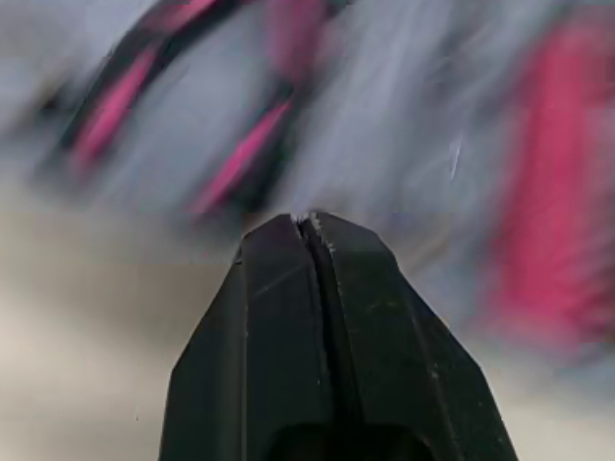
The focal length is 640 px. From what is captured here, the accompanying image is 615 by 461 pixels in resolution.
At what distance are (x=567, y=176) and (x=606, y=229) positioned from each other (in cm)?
1.6

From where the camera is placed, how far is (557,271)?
0.16 metres

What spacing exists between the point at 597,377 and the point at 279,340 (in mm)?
108

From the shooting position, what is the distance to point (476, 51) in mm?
187

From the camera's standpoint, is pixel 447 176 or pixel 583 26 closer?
pixel 447 176

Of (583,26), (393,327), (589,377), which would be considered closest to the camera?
(393,327)

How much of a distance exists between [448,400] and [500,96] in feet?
0.44

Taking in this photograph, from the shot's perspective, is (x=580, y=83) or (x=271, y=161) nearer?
(x=271, y=161)

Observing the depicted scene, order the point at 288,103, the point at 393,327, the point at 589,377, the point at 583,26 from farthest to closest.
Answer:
the point at 583,26
the point at 288,103
the point at 589,377
the point at 393,327

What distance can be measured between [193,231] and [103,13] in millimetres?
76

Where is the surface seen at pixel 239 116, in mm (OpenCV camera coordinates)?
(-18, -30, 164)

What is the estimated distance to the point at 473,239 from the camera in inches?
6.22

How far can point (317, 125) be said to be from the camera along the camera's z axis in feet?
0.55

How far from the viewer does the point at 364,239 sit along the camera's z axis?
0.08 metres

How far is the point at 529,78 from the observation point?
184 mm

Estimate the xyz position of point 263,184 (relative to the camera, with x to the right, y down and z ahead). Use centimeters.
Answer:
(-1.1, -1.2, 15.7)

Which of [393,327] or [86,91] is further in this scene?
[86,91]

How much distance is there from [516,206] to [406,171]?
0.092ft

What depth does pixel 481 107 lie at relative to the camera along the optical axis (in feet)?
0.58

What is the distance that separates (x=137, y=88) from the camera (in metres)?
0.17

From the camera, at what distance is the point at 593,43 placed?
195mm

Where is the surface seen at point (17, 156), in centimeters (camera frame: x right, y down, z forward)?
(-7.1, -1.8, 15.0)

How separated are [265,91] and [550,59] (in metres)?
0.09
